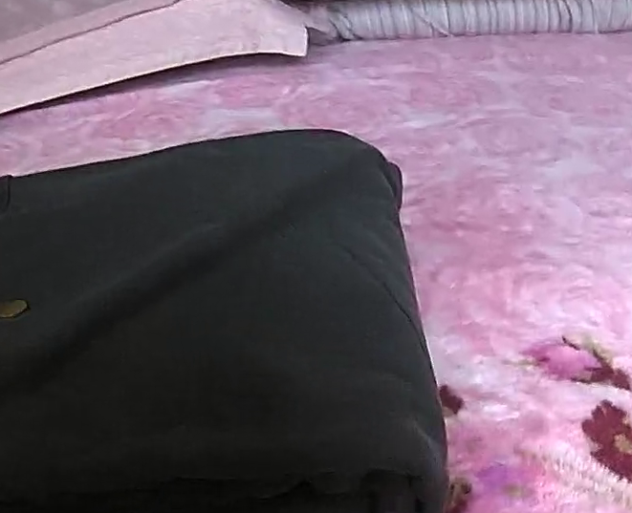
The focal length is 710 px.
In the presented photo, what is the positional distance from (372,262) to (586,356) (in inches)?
4.40

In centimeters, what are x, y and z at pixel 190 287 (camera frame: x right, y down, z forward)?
(-5.0, 1.2, 28.6)

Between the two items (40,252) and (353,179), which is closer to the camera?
(40,252)

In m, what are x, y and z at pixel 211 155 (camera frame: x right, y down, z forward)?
(-0.055, -0.055, 0.382)

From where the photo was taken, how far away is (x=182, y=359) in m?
0.25

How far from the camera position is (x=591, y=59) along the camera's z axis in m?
0.80

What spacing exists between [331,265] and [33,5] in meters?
0.71

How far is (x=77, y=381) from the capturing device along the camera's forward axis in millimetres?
243

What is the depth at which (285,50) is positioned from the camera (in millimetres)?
817

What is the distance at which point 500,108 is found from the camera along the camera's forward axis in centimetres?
66.6

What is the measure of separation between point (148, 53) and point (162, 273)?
600 millimetres

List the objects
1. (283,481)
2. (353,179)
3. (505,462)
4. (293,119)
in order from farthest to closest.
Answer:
(293,119), (353,179), (505,462), (283,481)

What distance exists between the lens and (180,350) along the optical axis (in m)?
0.26

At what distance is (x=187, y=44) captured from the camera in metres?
0.82

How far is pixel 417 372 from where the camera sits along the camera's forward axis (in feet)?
0.86

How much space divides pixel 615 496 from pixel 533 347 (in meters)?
0.10

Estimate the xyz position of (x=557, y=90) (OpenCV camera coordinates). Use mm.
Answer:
(251, -178, 705)

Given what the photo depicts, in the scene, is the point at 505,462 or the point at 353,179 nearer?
the point at 505,462

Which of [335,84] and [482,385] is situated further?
[335,84]

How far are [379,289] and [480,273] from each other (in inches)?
4.59

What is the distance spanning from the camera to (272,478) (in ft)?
0.73

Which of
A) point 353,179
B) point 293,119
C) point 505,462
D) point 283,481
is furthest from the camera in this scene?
point 293,119

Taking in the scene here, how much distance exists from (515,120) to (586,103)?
95 mm
